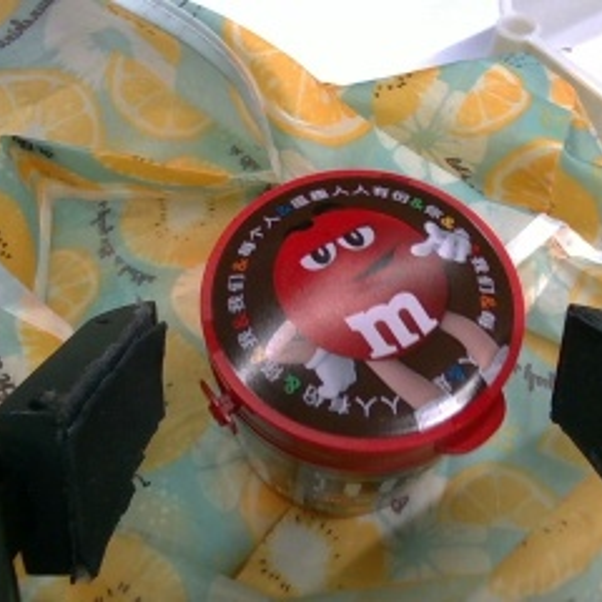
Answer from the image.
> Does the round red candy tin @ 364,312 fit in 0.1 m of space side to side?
yes
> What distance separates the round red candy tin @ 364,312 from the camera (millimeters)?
104
